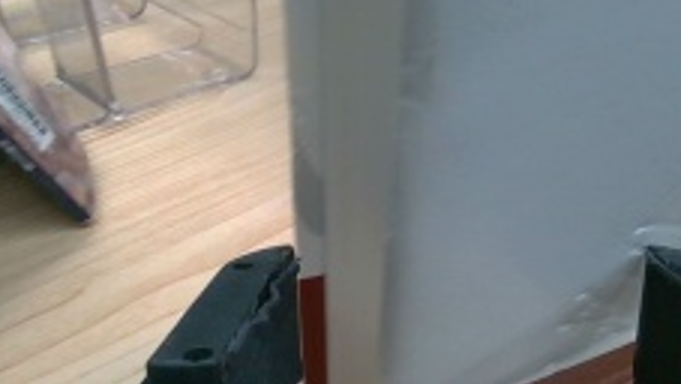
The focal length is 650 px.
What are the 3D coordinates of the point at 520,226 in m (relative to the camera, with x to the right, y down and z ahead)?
(0.025, 0.005, 0.087)

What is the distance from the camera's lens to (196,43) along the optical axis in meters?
0.375

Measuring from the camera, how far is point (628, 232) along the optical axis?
91mm

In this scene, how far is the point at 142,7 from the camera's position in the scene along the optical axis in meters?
0.402

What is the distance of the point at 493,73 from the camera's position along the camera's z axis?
73 mm

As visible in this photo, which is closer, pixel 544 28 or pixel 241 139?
pixel 544 28

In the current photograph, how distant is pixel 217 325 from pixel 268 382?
0.013 m

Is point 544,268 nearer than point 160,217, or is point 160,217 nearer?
point 544,268

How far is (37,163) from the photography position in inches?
8.88

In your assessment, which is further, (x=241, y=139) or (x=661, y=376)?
(x=241, y=139)

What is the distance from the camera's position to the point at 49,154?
0.774 ft

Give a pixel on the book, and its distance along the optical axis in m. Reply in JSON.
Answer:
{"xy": [610, 124], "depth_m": 0.084}

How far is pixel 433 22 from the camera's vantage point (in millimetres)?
67

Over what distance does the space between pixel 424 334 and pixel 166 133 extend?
0.767ft

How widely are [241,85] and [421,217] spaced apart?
0.275 meters

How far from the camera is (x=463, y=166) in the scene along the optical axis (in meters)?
0.078

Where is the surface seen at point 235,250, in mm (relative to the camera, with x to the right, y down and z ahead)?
(-37, 21, 238)

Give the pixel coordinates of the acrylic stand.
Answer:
(160, 1)

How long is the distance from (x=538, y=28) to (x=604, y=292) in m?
0.044
